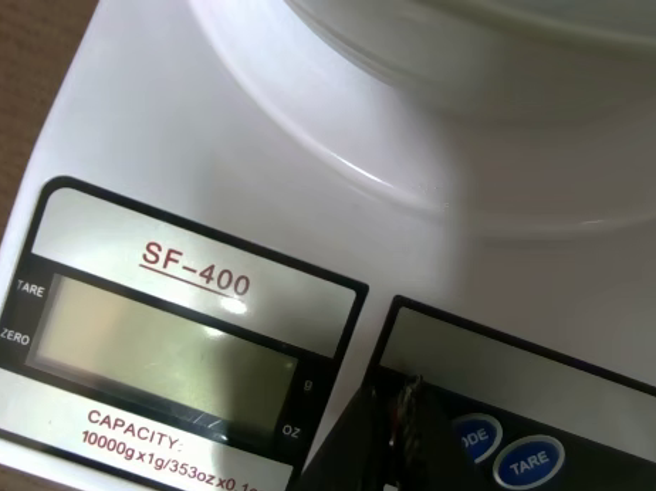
Query: How long is the blank display in actual size?
A: 0.11 m B: 0.03 m C: 0.05 m
Result: C: 0.05 m
Query: How far away does the scale sit from the point where this was shot?
A: 0.05 m B: 0.09 m C: 0.03 m D: 0.02 m
Result: B: 0.09 m
Query: how wide is the blank display, more than 0.041 m?
A: No B: Yes
Result: A: No
Query: Give me the depth of the blank display.
A: 0.44 m B: 0.20 m C: 0.09 m D: 0.95 m
Result: C: 0.09 m
